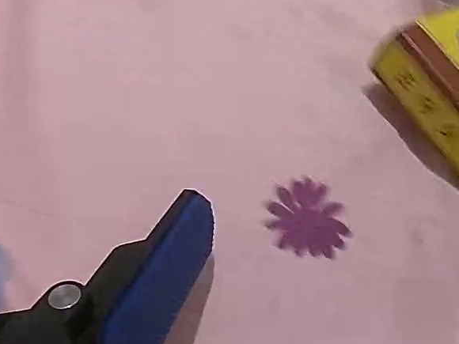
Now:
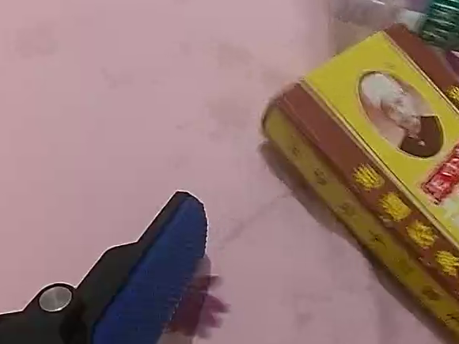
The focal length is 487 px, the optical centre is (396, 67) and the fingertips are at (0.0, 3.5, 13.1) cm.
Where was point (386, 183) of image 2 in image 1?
out of view
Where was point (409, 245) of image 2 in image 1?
out of view
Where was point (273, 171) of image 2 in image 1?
[379, 111]
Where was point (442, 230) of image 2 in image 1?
out of view
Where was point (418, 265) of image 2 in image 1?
out of view
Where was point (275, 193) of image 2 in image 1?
[383, 130]
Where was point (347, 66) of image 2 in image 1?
[447, 21]
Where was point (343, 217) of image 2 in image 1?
[441, 144]
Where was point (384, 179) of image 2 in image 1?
out of view
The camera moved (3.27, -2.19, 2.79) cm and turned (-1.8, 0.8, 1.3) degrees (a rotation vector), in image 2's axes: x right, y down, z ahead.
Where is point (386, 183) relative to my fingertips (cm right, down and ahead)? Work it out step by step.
In image 1: out of view, so can't triangulate
Estimated depth ≈ 13.3 cm
Right of the camera = (x - centre x) × depth / focal length = (386 - 396) × 13.3 / 487 = -0.3 cm
Down from the camera = (y - centre y) × depth / focal length = (183 - 67) × 13.3 / 487 = 3.2 cm
From the fingertips = (right, down, depth) - fingertips = (-0.3, 3.2, 13.3) - (0.0, 3.5, 13.1) = (-0.3, -0.3, 0.2) cm
Between the fingers? yes
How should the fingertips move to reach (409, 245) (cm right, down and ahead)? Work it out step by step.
In image 1: out of view, so can't triangulate
Estimated depth ≈ 12.9 cm
Right of the camera ≈ 0.4 cm
Down from the camera ≈ 5.0 cm
From the fingertips = (right, down, depth) - fingertips = (0.4, 5.0, 12.9) - (0.0, 3.5, 13.1) = (0.4, 1.5, -0.2) cm
Between the fingers? maybe
